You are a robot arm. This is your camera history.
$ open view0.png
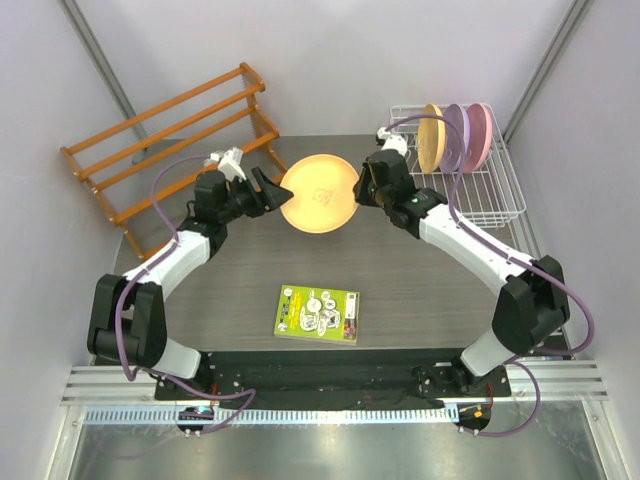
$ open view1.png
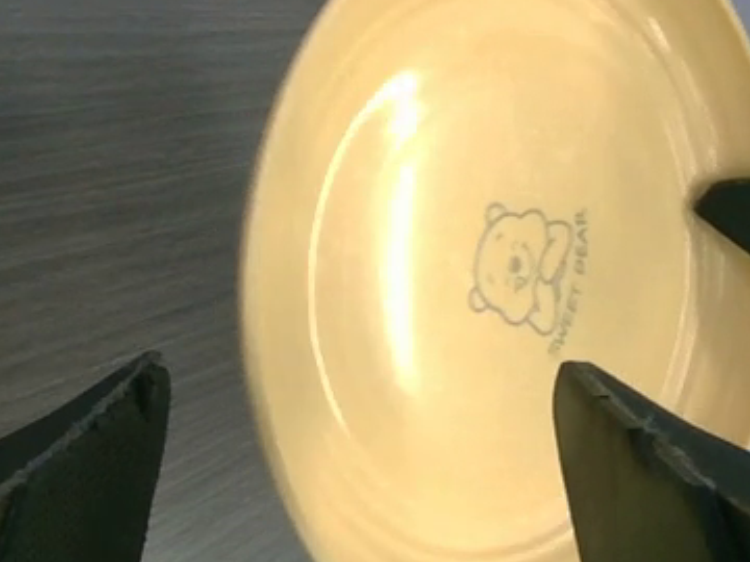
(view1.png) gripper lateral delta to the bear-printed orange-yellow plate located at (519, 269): right: 1.6 in
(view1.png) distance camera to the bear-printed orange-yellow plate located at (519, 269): 8.8 in
